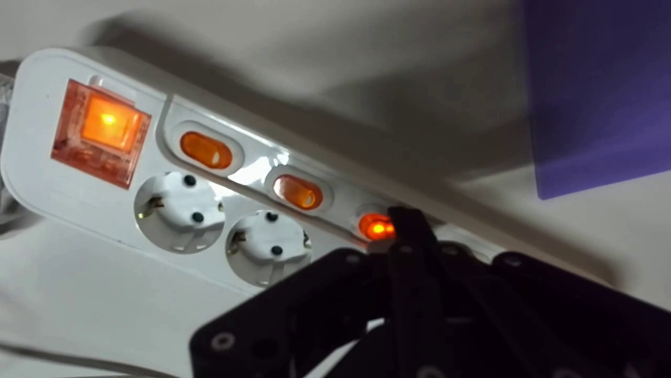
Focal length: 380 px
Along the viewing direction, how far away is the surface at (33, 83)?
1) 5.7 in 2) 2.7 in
1) 5.7 in
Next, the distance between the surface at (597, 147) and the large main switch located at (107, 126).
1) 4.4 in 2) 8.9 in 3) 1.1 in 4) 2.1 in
2) 8.9 in
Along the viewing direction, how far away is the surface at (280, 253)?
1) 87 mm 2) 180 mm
2) 180 mm
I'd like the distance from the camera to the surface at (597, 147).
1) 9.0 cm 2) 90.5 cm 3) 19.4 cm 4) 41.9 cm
3) 19.4 cm
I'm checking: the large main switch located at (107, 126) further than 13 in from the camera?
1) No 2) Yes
1) No
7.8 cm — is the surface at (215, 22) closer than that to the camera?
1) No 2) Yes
1) No
